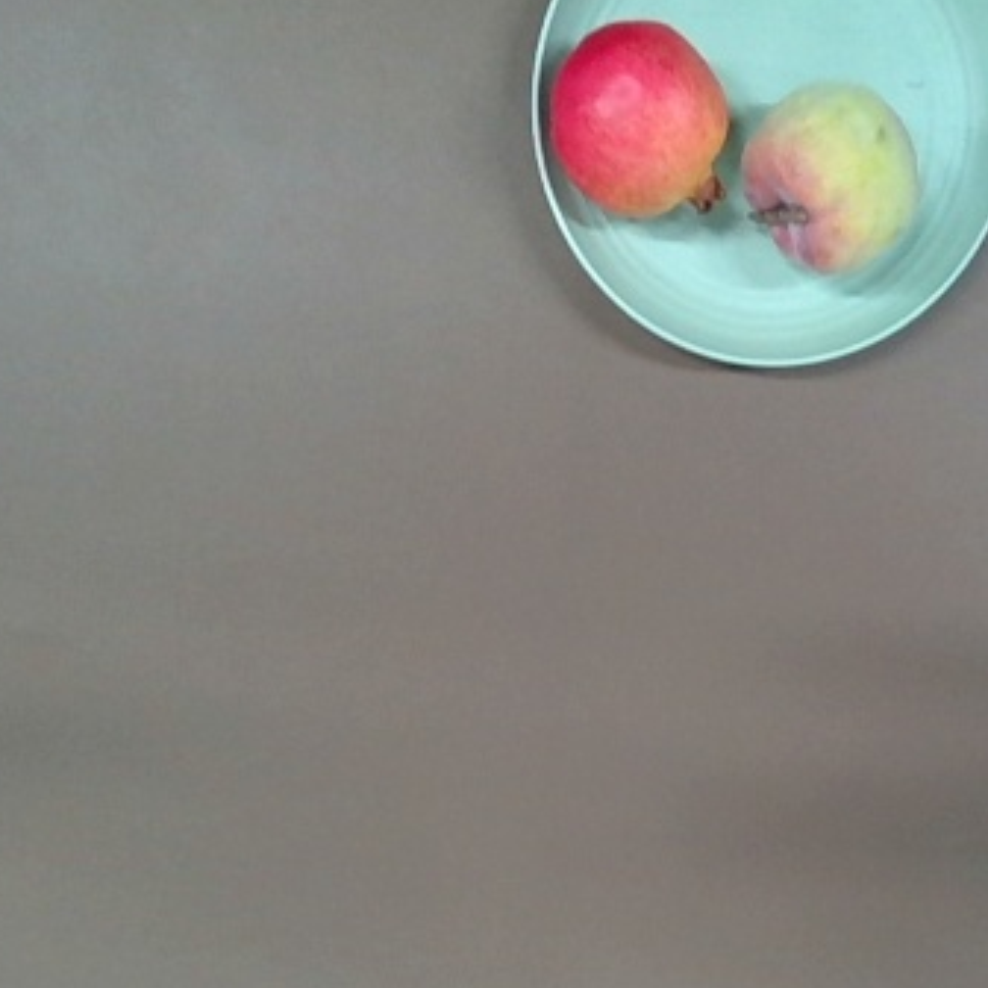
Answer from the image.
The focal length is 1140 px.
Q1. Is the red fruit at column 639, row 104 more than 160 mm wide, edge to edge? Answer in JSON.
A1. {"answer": false}

